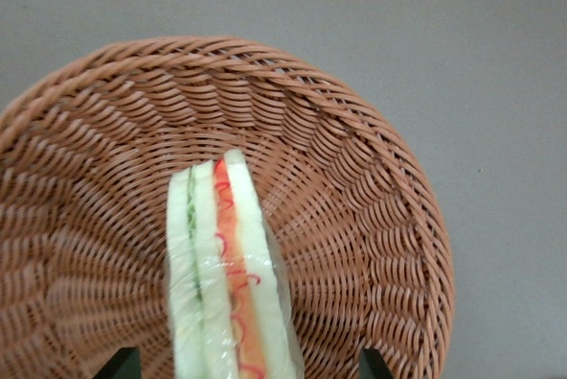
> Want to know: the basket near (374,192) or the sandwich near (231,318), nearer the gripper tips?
sandwich
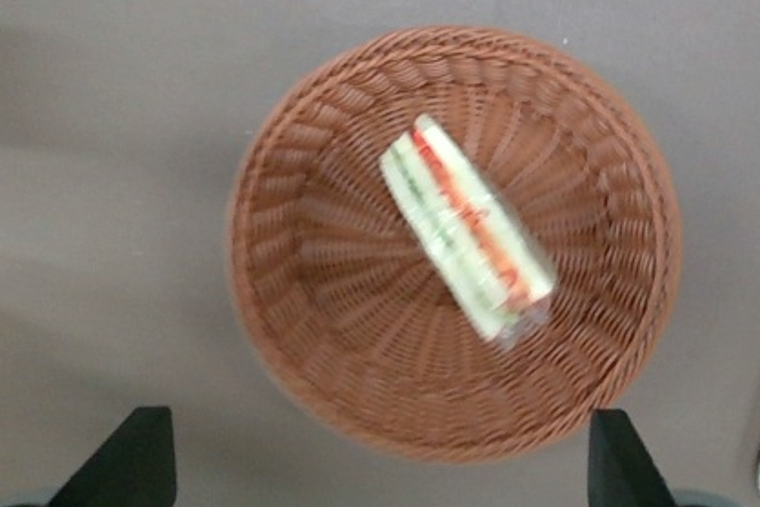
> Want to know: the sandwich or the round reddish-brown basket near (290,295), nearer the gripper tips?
sandwich
